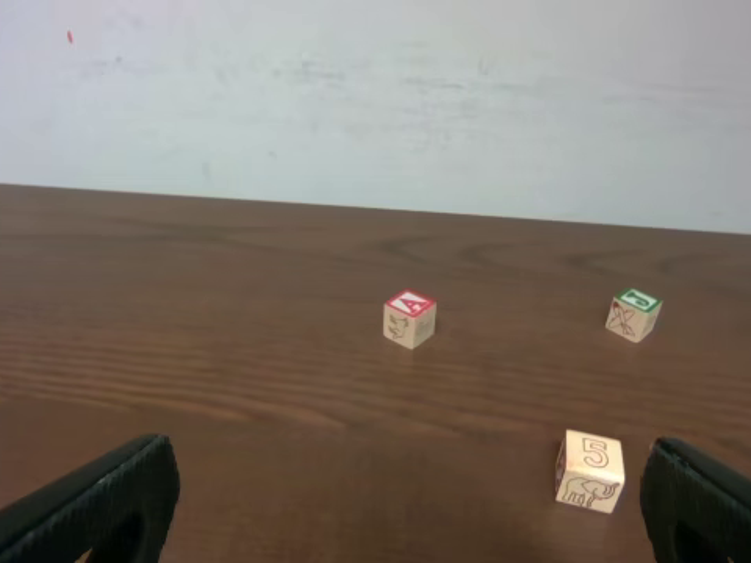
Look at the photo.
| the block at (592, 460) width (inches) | 1.3 |
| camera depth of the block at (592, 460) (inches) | 10.7 |
